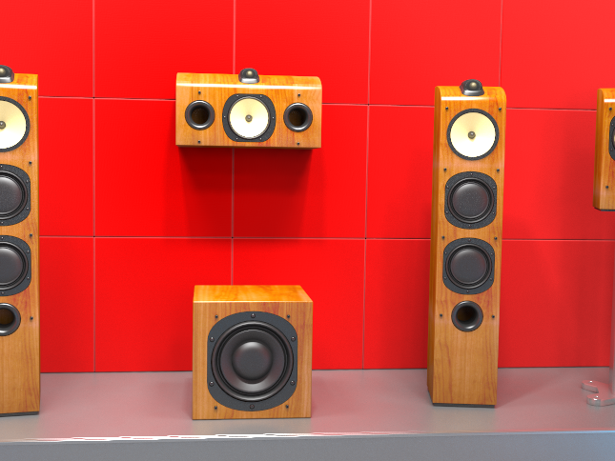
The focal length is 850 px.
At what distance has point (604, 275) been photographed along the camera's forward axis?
10.8ft

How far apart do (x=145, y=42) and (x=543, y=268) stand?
5.63 ft

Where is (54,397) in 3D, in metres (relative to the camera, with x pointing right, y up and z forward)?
(-0.82, -0.55, 2.75)

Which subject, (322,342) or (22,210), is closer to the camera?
(22,210)

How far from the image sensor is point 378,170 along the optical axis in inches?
125

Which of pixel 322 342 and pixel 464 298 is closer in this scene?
pixel 464 298

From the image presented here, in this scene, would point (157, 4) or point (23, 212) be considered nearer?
point (23, 212)

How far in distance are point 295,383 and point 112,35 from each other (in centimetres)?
141

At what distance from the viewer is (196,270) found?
123 inches

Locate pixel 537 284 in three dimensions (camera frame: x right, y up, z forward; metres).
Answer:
(0.89, -0.21, 3.27)

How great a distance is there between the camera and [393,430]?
247cm

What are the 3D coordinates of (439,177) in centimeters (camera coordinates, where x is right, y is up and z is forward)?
(42, 17, 267)

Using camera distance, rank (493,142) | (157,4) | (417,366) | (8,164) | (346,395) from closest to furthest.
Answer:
1. (8,164)
2. (493,142)
3. (346,395)
4. (157,4)
5. (417,366)

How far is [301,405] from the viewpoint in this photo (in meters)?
2.57

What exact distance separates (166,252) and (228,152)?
1.42ft

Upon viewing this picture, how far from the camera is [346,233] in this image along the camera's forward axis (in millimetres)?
3169

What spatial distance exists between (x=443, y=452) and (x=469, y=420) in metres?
0.18

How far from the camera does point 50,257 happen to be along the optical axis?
305 cm

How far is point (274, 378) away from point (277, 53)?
1218 millimetres

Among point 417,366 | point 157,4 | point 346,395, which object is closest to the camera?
point 346,395

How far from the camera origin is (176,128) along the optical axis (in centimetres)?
284

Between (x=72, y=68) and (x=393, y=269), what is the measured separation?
4.53 ft

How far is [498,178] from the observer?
266 centimetres
